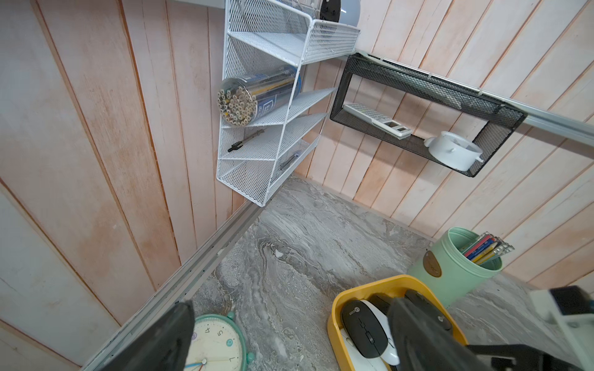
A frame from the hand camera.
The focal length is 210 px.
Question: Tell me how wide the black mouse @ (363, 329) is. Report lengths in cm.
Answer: Around 5.5 cm.

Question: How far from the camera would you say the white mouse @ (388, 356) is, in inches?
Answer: Around 13.7 in.

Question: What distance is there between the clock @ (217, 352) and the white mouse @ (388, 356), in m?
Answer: Around 0.283 m.

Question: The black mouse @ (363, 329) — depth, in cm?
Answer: Around 35.8 cm.

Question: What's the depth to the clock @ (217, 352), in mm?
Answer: Around 337 mm.

